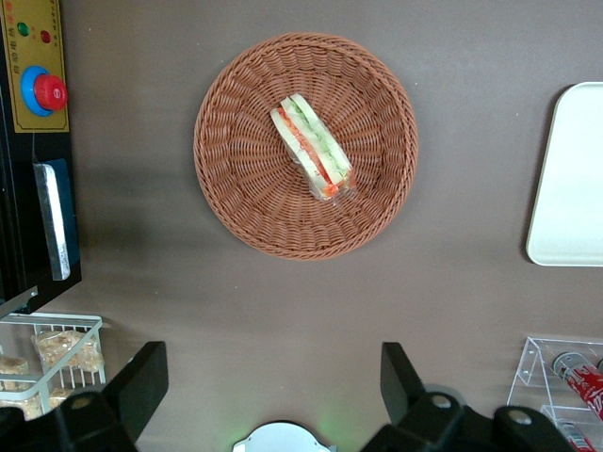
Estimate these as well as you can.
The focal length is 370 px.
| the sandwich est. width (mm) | 54 |
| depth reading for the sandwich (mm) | 434 |
